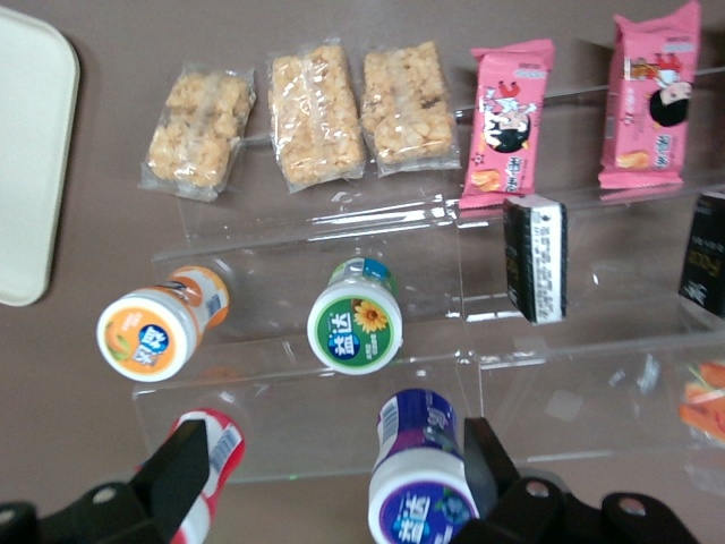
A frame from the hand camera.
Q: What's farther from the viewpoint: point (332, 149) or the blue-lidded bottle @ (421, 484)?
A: point (332, 149)
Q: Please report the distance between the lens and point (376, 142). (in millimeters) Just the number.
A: 340
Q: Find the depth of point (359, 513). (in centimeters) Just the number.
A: 47.7
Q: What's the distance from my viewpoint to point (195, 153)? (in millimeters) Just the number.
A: 344
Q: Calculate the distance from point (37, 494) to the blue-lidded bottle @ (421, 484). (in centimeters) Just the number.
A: 52.2
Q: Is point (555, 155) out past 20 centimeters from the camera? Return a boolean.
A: True
